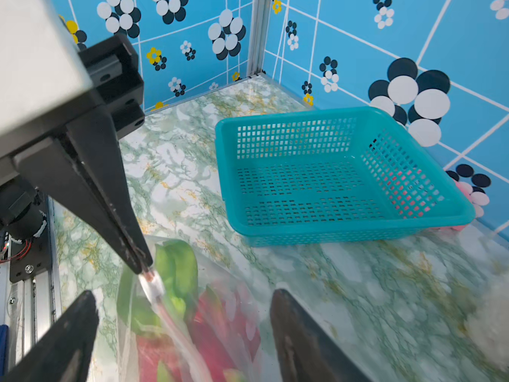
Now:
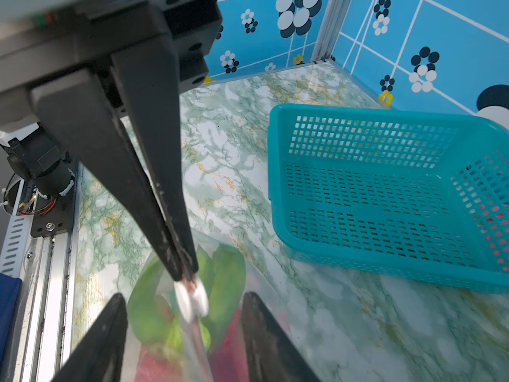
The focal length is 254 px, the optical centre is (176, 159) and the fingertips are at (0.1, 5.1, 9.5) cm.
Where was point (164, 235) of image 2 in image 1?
[122, 240]
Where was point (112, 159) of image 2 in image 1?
[76, 193]
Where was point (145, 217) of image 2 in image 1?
[105, 229]
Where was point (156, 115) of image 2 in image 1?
[102, 158]
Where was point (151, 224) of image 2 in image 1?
[111, 234]
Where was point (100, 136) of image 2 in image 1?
[64, 178]
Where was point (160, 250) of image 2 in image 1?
[121, 252]
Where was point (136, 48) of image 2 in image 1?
[82, 117]
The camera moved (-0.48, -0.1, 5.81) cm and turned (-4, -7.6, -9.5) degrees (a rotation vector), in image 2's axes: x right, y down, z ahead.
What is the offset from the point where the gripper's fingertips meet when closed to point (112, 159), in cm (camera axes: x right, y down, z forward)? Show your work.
Same point in image 1: (76, 193)
Lens distortion: small
With the camera's turn undone = (76, 193) rotated by (4, 7.6, 9.5) degrees = (111, 161)
Parallax in y = 161 - 159 = 2 px, too small to triangulate
Estimated depth ~ 8.4 cm
Right of the camera = (x - centre x) * depth / focal length = (112 - 176) * 8.4 / 254 = -2.1 cm
Down from the camera = (y - centre y) * depth / focal length = (159 - 159) * 8.4 / 254 = 0.0 cm
From the fingertips = (right, down, depth) - fingertips = (-2.1, 0.0, 8.4) - (0.1, 5.1, 9.5) = (-2.2, -5.1, -1.1) cm
Would closing now pinch that exact spot? no
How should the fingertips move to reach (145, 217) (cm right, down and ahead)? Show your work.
Same point in image 1: (105, 229)
Lens distortion: small, but non-square pixels can throw off triangulation
Estimated depth ~ 9.2 cm
Right of the camera ~ -1.1 cm
Down from the camera ~ 1.9 cm
From the fingertips = (right, down, depth) - fingertips = (-1.1, 1.9, 9.2) - (0.1, 5.1, 9.5) = (-1.2, -3.2, -0.3) cm
Would closing now pinch that exact spot? no
